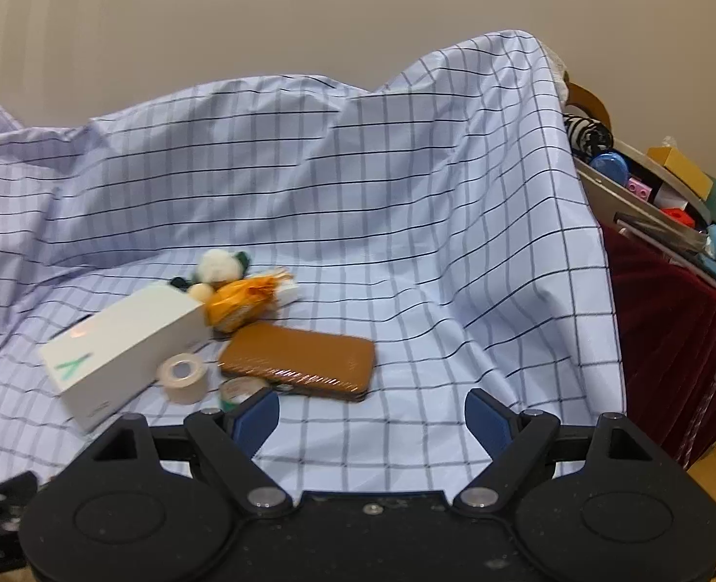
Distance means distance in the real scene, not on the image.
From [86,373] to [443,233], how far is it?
1.474ft

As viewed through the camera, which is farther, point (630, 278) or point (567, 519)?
point (630, 278)

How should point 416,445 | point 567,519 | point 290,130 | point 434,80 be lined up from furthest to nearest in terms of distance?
point 290,130
point 434,80
point 416,445
point 567,519

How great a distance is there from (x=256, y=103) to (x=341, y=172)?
0.17 metres

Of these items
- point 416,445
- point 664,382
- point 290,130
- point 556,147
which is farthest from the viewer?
point 290,130

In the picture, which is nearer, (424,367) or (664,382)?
(664,382)

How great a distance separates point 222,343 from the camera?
37.9 cm

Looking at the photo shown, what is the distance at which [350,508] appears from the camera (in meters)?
0.05

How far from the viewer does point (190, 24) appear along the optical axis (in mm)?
408

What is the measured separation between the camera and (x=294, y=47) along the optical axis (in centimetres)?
46.0

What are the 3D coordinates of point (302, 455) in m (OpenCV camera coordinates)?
(-0.045, 0.128, 0.262)

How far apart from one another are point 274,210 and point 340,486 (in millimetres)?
390

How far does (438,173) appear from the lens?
1.578ft

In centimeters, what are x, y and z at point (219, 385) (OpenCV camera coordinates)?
(-13.5, 9.0, 32.7)

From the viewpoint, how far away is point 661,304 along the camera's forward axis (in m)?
0.20

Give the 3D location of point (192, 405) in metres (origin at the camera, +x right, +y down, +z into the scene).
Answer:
(-0.155, 0.104, 0.300)

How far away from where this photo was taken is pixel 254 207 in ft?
1.70

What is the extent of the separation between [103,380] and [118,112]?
1.437ft

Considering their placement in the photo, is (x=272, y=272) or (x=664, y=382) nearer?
(x=664, y=382)

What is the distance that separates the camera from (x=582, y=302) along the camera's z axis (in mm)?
251

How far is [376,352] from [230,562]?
13.55 inches

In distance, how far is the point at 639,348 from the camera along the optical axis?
215 mm

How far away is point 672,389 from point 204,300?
1.502ft
